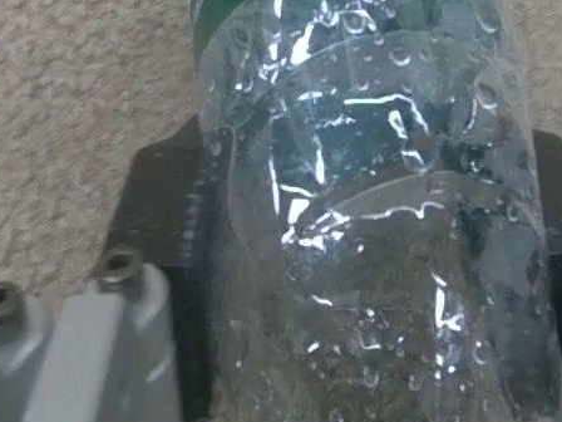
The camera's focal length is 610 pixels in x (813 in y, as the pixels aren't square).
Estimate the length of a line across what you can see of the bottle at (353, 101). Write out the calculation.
Real size ≈ 5.6 cm
Edge pixels: (198, 120), (523, 82)
Size in pixels = sqrt((523 - 198)^2 + (120 - 82)^2) = 327 px
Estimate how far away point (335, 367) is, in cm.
8.8
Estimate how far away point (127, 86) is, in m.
0.14
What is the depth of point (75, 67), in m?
0.14
